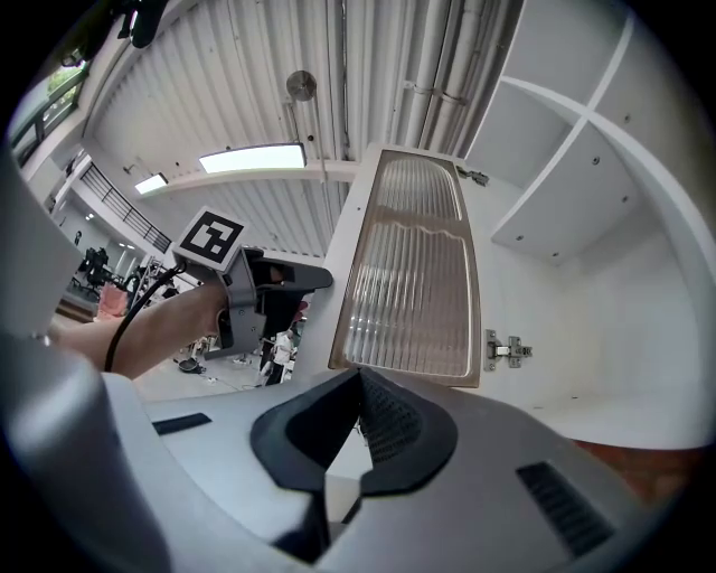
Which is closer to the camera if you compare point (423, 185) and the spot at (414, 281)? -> the spot at (414, 281)
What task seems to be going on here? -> Opening or closing a cabinet door
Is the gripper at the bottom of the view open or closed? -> The gripper looks slightly open, with a gap between its black fingertips.
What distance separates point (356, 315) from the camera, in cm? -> 23.3 centimetres
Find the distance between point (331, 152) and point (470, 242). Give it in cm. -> 161.3 centimetres
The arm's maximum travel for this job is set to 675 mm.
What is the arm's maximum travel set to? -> 675 mm
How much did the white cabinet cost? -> Can't tell from the photo
